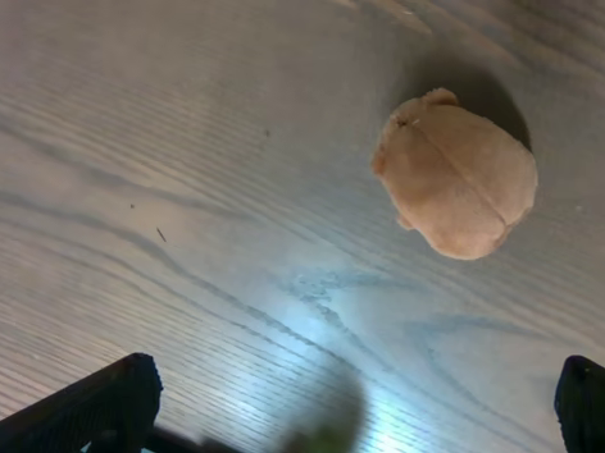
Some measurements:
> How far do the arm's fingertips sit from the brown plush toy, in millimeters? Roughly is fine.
~172mm
